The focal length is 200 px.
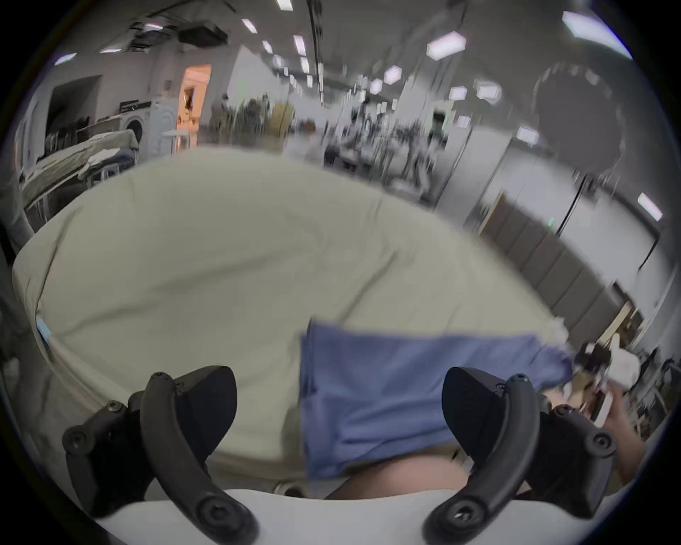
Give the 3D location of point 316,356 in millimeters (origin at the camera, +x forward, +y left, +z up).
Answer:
(209, 27, -91)

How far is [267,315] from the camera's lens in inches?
9.11

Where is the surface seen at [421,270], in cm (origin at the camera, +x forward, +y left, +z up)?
(48.1, -20.4, 0.7)

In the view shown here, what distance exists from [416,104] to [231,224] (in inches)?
270.25

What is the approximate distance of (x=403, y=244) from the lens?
563 millimetres

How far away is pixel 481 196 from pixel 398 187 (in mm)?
1267

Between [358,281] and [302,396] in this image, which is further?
[358,281]

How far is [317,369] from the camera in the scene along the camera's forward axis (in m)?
0.198

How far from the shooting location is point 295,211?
0.479 meters

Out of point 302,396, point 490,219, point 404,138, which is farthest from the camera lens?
point 404,138

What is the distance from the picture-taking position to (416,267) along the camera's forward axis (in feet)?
1.584

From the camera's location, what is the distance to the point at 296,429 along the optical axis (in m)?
0.148

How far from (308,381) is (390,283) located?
9.83 inches

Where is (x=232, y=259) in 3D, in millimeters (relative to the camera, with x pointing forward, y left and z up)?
(277, 165, 21)

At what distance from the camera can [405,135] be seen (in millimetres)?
2079

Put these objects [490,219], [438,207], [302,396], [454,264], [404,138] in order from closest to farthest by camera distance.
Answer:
[302,396] < [454,264] < [490,219] < [404,138] < [438,207]

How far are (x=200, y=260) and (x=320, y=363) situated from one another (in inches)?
8.83

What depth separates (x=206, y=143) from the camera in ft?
10.444

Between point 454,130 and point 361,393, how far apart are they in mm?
4684

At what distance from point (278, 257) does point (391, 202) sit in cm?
80.9

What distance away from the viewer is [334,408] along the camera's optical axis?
6.76 inches

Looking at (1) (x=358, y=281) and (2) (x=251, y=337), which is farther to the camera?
(1) (x=358, y=281)

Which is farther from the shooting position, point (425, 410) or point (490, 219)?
point (490, 219)
